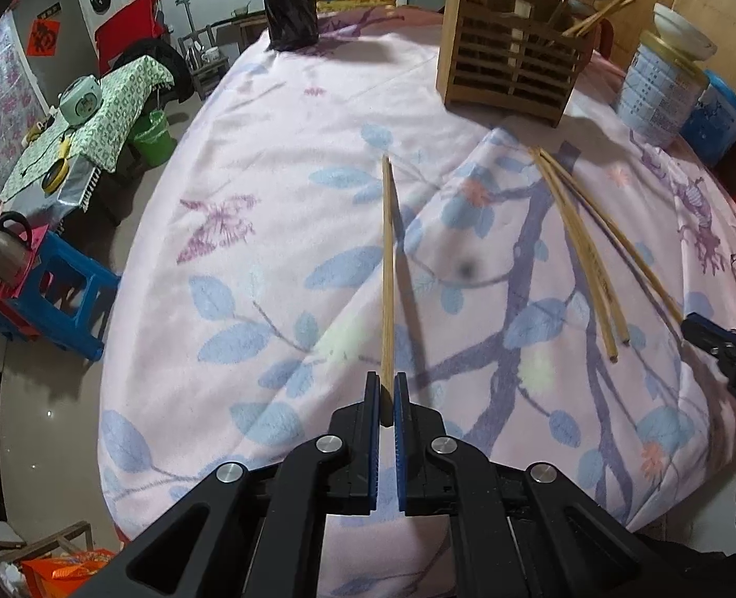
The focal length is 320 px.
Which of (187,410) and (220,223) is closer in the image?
(187,410)

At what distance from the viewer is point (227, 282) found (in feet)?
0.642

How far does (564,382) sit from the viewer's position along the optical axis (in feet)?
0.536

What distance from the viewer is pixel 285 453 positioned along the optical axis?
14.6 cm

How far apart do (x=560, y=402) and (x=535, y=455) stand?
36 millimetres

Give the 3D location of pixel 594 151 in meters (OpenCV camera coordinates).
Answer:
(0.257, -0.172, 0.270)

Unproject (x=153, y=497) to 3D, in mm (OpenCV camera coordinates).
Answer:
(-125, 111, 125)

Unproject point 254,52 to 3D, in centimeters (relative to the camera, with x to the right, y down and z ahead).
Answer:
(-19.0, -39.7, 38.0)

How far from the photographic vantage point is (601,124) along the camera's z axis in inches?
11.99

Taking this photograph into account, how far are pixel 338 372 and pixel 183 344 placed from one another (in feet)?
0.330

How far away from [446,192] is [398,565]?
9.62 inches

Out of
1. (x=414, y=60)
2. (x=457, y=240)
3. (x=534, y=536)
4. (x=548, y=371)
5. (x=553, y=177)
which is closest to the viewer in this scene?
(x=534, y=536)

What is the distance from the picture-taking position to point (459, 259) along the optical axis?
202 millimetres

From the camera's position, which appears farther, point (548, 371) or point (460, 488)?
point (548, 371)

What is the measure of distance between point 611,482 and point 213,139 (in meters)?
0.423

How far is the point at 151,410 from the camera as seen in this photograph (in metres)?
0.152

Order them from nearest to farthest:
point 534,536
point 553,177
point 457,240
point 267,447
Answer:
point 534,536, point 267,447, point 457,240, point 553,177

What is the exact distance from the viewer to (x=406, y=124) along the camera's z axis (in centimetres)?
27.1

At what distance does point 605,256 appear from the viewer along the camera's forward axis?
206 millimetres

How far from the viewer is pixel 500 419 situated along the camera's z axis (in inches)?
6.15

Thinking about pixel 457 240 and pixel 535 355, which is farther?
pixel 457 240

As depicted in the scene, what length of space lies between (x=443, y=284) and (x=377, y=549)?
15.6cm

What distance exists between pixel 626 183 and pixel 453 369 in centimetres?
29.7
